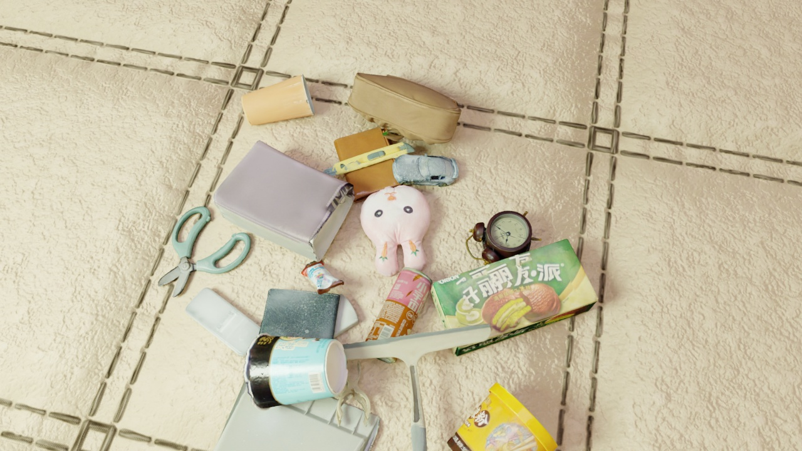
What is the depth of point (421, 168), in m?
1.004
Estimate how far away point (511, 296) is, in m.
0.888
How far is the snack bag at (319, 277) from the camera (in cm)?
94.0
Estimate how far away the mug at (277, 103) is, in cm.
108.9
